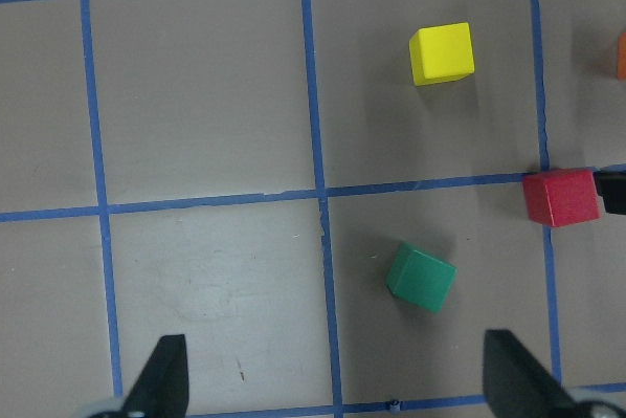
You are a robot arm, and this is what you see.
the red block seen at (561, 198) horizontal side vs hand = right
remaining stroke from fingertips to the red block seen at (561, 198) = 31.5 centimetres
